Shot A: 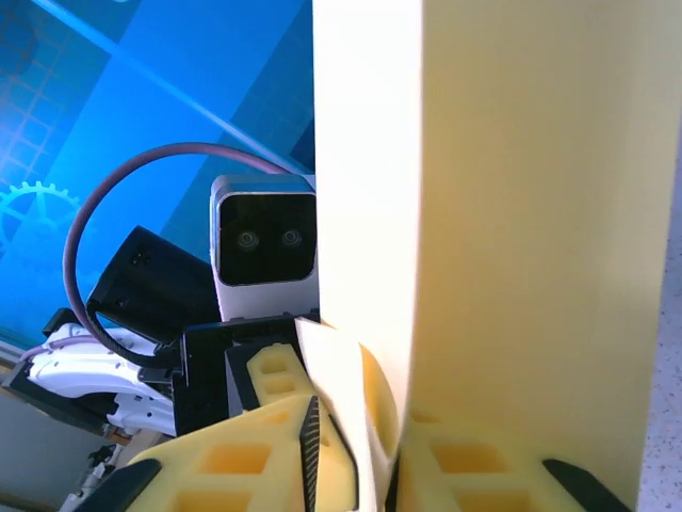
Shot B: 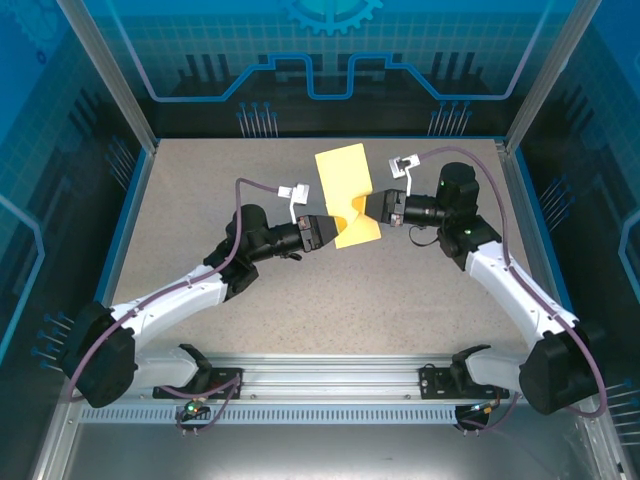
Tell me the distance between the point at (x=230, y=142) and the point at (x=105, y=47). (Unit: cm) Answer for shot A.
21.1cm

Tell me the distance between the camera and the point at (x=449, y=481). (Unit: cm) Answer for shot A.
5.7cm

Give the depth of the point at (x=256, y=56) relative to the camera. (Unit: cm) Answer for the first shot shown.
66.1cm

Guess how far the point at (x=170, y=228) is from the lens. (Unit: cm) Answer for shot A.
68.9cm

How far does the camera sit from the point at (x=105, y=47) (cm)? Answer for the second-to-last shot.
59.1cm

